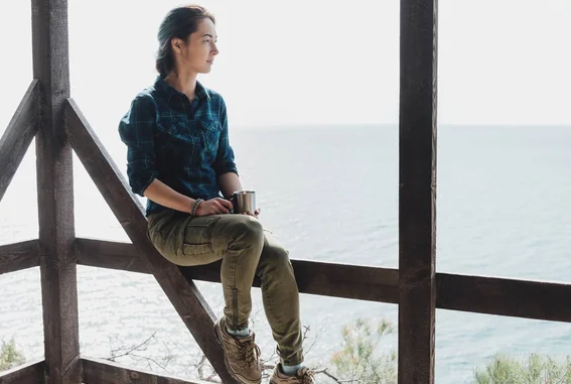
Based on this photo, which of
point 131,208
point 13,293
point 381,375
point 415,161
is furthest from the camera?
point 13,293

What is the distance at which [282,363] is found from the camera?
6.57 feet

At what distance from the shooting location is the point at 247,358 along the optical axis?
2.04 meters

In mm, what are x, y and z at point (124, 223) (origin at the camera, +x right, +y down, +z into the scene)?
(-586, 114, 2416)

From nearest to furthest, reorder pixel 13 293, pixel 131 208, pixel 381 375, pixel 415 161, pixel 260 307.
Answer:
pixel 415 161 → pixel 131 208 → pixel 381 375 → pixel 260 307 → pixel 13 293

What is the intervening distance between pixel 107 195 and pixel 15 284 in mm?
6844

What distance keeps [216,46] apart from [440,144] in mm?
29475

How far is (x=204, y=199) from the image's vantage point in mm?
2206

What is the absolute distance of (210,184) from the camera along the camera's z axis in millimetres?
2233

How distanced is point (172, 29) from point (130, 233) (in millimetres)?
746

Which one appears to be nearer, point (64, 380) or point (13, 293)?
point (64, 380)

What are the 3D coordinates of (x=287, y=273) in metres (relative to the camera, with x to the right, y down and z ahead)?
(0.01, 0.25, 2.00)

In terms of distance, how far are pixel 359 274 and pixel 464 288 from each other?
1.07ft

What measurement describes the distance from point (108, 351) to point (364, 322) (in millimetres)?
3781

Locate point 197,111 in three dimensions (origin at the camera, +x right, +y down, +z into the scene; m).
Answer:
(-0.29, -0.27, 2.20)

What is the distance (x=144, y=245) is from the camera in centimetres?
238

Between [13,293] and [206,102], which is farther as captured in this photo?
[13,293]

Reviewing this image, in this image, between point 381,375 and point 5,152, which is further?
point 381,375

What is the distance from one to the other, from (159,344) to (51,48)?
21.1ft

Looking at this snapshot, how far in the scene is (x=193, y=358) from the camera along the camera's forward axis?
609cm

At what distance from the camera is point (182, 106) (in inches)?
85.4

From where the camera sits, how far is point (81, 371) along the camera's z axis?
108 inches

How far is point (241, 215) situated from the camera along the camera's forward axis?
198 cm
